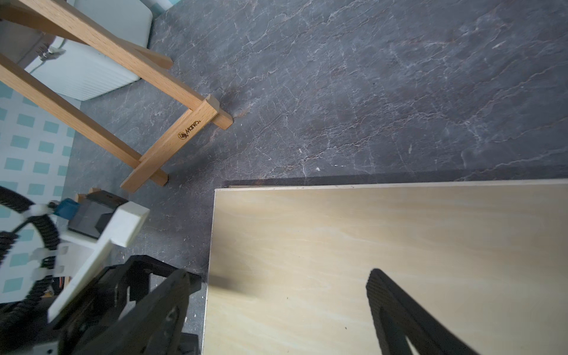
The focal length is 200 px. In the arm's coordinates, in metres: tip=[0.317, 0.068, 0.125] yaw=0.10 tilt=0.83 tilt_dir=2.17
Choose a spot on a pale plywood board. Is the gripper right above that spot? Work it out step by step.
Pale plywood board: pixel (470, 243)
Going straight down, the gripper lands at: (337, 255)
Gap right in the image ~ 0.103 m
Gap up in the image ~ 0.015 m
Image right, in the arm's axes = (cos(yaw), sin(yaw)) = (cos(0.10), sin(0.10)) = (0.995, 0.100)
Image up, in the arm's axes = (-sin(yaw), cos(yaw)) = (-0.100, 0.995)
Move = gap right * image right + gap up * image up = 0.103 * (0.995, 0.100) + 0.015 * (-0.100, 0.995) = (0.101, 0.025) m
New position = tip + move = (0.317, 0.068) + (0.101, 0.025) = (0.418, 0.093) m
Length of the move = sqrt(0.101**2 + 0.025**2) = 0.104 m
Lined up (within 0.02 m)? 0.104 >= 0.02, so no
